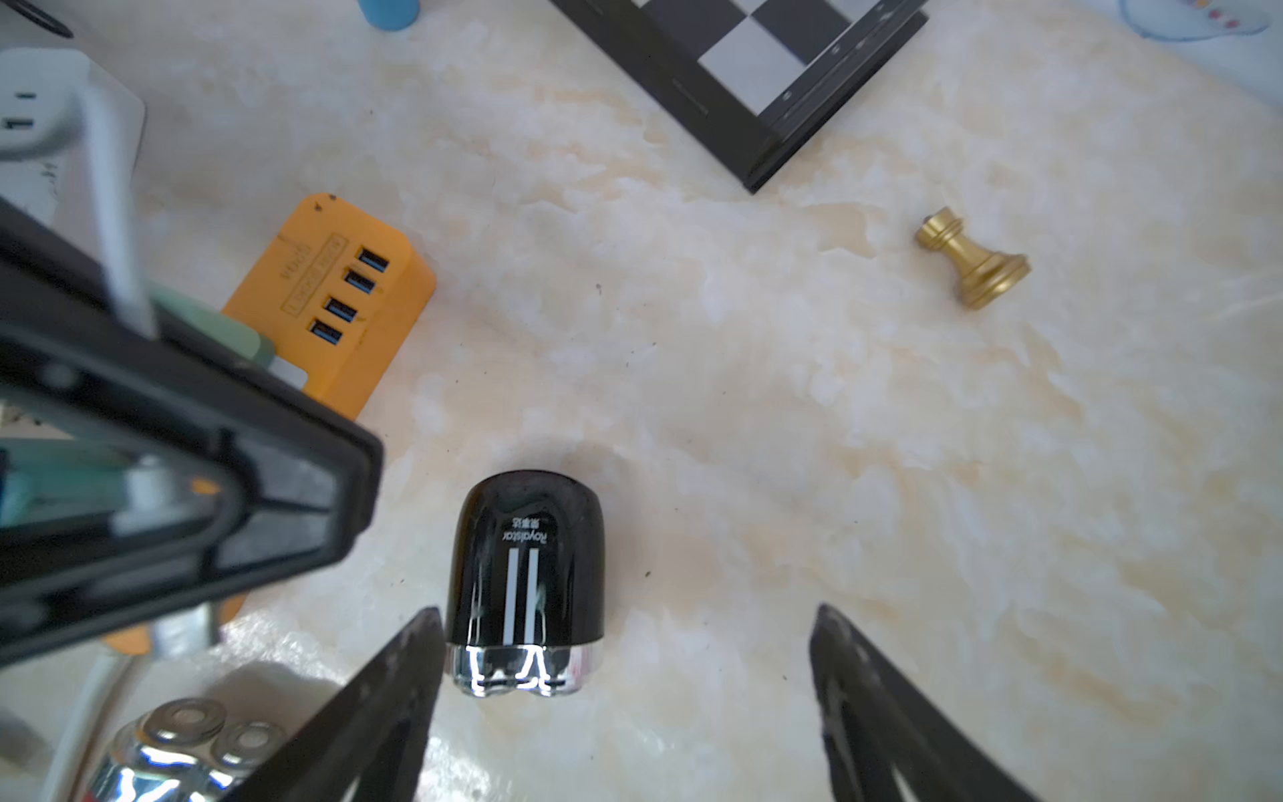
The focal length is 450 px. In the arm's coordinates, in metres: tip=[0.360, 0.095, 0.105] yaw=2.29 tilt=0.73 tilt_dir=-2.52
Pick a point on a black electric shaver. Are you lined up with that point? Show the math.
Black electric shaver: pixel (528, 575)
Going straight down, the gripper lands at: (608, 577)
Offset right in the picture: about -0.029 m
Offset up in the picture: about 0.004 m
Picture right, in the arm's axes = (cos(yaw), sin(yaw)) = (cos(2.29), sin(2.29)) = (-0.659, 0.752)
Picture up, in the arm's axes = (-sin(yaw), cos(yaw)) = (-0.752, -0.659)
Move = offset right * picture right + offset up * picture up = -0.029 * (-0.659, 0.752) + 0.004 * (-0.752, -0.659) = (0.016, -0.024) m
New position = tip + move = (0.360, 0.095) + (0.016, -0.024) = (0.376, 0.071) m
Length of the move = sqrt(0.016^2 + (-0.024)^2) = 0.029 m
Lined up (within 0.02 m)? 0.029 >= 0.02, so no
